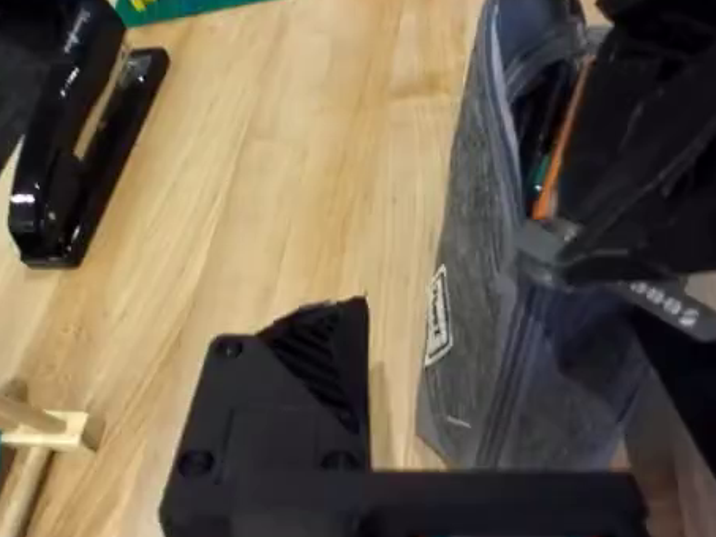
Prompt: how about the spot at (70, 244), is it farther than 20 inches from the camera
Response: No

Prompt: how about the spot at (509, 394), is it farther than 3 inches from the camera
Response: Yes

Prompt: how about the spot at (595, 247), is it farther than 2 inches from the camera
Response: Yes

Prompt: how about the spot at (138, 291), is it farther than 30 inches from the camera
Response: No

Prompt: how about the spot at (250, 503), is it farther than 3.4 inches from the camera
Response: Yes

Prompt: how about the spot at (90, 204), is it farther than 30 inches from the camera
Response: No

